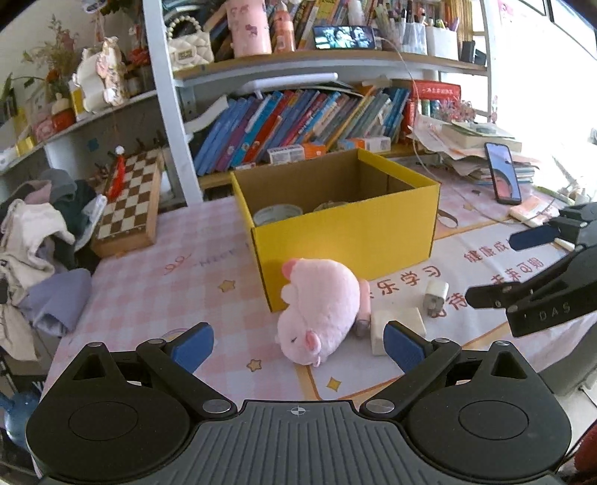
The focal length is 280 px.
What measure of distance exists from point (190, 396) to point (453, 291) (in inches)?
13.68

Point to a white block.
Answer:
(403, 316)

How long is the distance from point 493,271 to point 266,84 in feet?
1.823

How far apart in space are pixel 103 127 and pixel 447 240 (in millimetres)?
1058

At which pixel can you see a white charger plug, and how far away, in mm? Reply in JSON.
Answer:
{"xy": [434, 296], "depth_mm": 288}

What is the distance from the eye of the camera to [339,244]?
307 mm

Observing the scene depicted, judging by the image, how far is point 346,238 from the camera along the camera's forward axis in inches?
11.98

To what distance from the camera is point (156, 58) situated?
0.435 meters

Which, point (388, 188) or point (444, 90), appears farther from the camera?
point (444, 90)

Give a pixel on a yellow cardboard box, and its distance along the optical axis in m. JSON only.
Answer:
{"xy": [343, 231], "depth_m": 0.299}

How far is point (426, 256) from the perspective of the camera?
376 mm

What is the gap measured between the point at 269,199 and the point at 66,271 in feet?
1.296

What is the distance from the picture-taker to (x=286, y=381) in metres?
0.256

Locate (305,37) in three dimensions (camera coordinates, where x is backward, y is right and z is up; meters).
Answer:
(-0.550, 0.014, 0.563)

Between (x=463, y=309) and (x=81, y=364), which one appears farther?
(x=463, y=309)

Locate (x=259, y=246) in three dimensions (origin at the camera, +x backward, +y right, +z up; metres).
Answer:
(-0.277, -0.039, 0.011)

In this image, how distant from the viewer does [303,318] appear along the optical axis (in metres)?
0.251

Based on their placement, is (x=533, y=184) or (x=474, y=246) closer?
(x=474, y=246)

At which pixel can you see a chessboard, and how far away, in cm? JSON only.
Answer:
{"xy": [130, 201], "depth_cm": 51.8}

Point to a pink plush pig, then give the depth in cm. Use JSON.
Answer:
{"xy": [320, 305], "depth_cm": 25.3}

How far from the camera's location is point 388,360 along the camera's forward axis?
26.0cm

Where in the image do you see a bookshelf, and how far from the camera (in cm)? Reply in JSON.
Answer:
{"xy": [298, 111], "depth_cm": 66.8}

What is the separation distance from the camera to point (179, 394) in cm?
6.3
